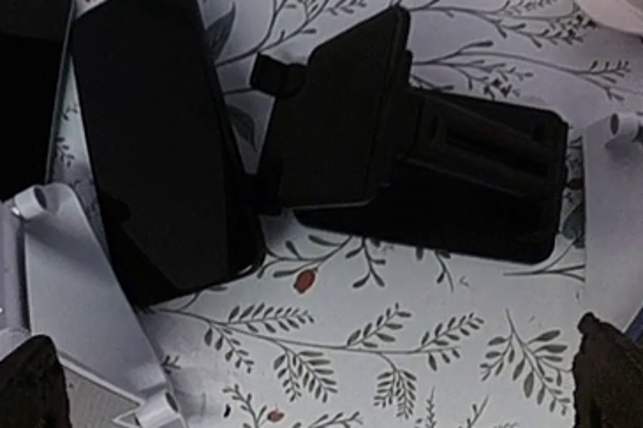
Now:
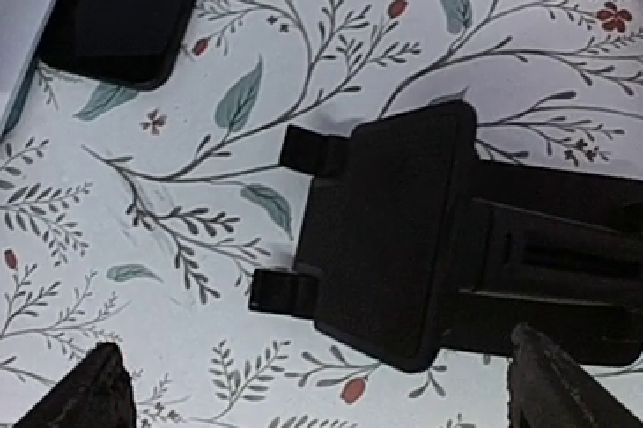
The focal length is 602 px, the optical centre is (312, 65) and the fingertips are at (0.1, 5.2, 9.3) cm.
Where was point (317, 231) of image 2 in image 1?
[279, 133]
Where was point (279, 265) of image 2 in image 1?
[246, 171]
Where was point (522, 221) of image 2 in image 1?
[446, 111]
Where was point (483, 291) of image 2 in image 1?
[415, 159]
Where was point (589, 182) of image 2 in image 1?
[502, 107]
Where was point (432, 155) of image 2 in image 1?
[374, 47]
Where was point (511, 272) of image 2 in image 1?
[437, 146]
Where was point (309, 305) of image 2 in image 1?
[273, 188]
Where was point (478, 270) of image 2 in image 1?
[410, 142]
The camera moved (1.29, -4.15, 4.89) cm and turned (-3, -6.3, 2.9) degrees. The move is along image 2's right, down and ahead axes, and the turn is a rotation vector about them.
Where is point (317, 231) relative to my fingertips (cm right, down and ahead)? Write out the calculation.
In image 1: (279, 133)
Lens distortion: small
Corrected for the turn = (279, 133) rotated by (3, 6.3, -2.9) degrees = (348, 101)
Disparity in y = 101 - 231 = -130 px
Pixels from centre = 101 - 65 = 36 px
Depth = (focal length · move down - pixels from centre · move ahead) / disparity = (602 · (-4.15) - 36 · 4.89) / (-130) = (-2498.3 - 176.04) / (-130) = -2674.34 / (-130) = 20.6 cm
Right of the camera = (x - centre x) · depth / focal length = (317 - 312) · 20.6 / 602 = 0.2 cm
Down from the camera = (y - centre y) · depth / focal length = (231 - 65) · 20.6 / 602 = 5.7 cm
Offset = (right, down, depth) - fingertips = (0.2, 5.7, 20.6) - (0.1, 5.2, 9.3) = (0.1, 0.5, 11.3) cm
Between the fingers? no
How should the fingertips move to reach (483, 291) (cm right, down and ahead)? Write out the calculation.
In image 1: (415, 159)
Lens distortion: too large to triangulate
Depth ≈ 14.7 cm
Right of the camera ≈ 4.5 cm
Down from the camera ≈ 6.0 cm
Offset = (right, down, depth) - fingertips = (4.5, 6.0, 14.7) - (0.1, 5.2, 9.3) = (4.4, 0.8, 5.4) cm
Between the fingers? no
